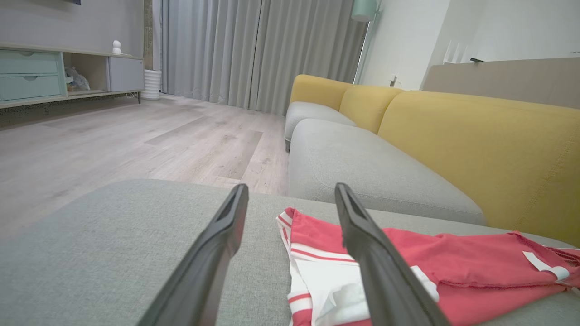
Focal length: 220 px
Prompt: What is the distance between the camera and the garment located at (453,262)?
a. 0.26 metres
b. 0.54 metres
c. 0.13 metres
d. 0.06 metres
Response: a

Prompt: Could you work out the distance between the garment located at (453,262) and the spot at (163,209)?
a. 0.67 metres
b. 0.22 metres
c. 0.39 metres
Response: c

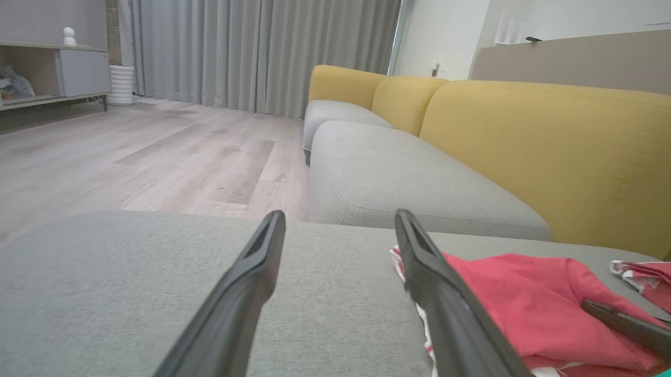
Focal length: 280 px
Prompt: What is the distance between the camera and the spot at (197,177)?
a. 5.60 metres
b. 2.80 metres
c. 1.40 metres
d. 0.70 metres
Response: c

Prompt: Could you work out the distance between the spot at (197,177) and the garment located at (521,309)?
a. 0.38 metres
b. 0.74 metres
c. 1.45 metres
d. 0.19 metres
Response: c

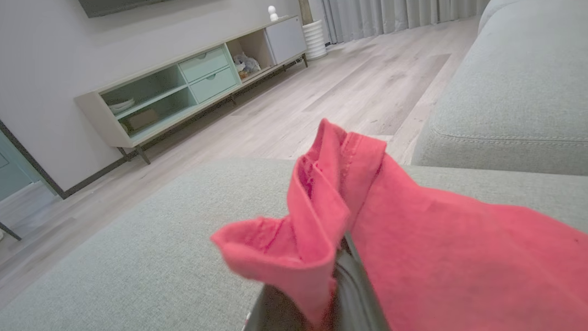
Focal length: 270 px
Prompt: What is the distance between the camera and the spot at (238,147)?
a. 1.59 metres
b. 1.09 metres
Response: a

Prompt: Could you work out the distance between the spot at (133,100) and the spot at (161,57)?
a. 0.25 metres
b. 1.07 metres
c. 0.51 metres
d. 2.22 metres
Response: c

